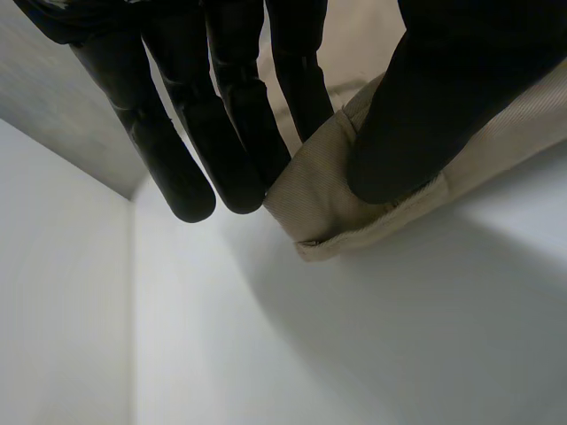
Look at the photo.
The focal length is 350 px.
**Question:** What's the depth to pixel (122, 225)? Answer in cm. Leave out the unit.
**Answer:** 48.4

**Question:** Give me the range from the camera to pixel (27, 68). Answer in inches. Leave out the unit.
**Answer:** 17.8

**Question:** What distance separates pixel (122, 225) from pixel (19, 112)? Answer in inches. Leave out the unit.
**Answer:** 8.1

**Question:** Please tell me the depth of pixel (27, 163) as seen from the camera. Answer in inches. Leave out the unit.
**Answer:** 17.4

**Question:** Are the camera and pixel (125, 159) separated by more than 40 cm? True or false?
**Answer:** True.

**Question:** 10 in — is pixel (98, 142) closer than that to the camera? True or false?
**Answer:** False.

